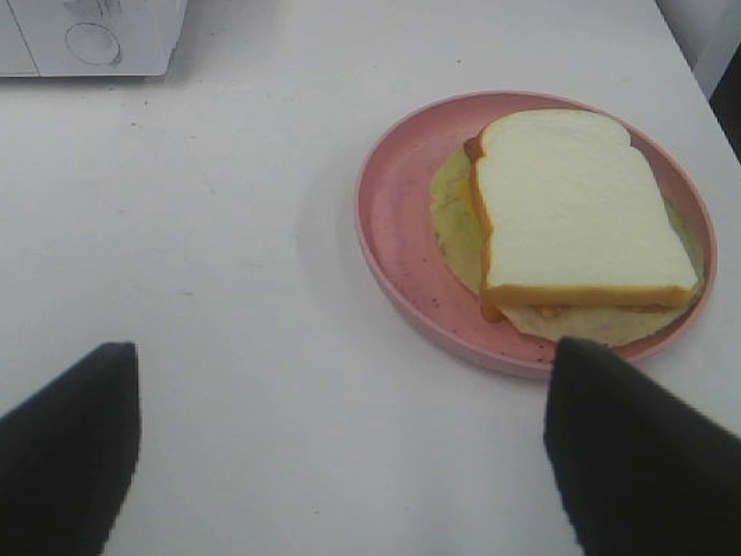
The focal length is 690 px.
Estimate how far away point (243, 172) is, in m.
0.463
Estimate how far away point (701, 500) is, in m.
0.077
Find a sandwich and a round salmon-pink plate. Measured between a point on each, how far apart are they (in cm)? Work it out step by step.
Sandwich: pixel (556, 225), depth ≈ 36.9 cm
Round salmon-pink plate: pixel (394, 222), depth ≈ 42.5 cm
Difference in the image plane ≈ 8.1 cm
Depth difference = 42.5 - 36.9 = 5.6 cm
Straight-line distance = √(difference in the image plane² + depth difference²) = √(8.1² + 5.6²) = 9.8 cm
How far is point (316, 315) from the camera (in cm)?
38.9
